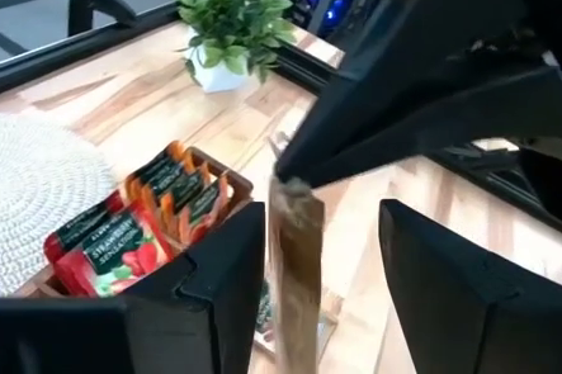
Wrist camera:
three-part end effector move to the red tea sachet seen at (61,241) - Left by 6 inches, down by 3 inches and forward by 5 inches.
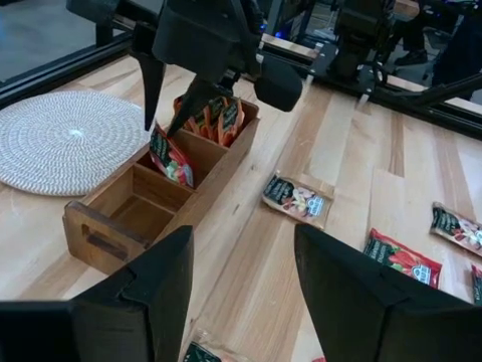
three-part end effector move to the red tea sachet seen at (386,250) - Right by 7 inches, down by 5 inches and forward by 8 inches.
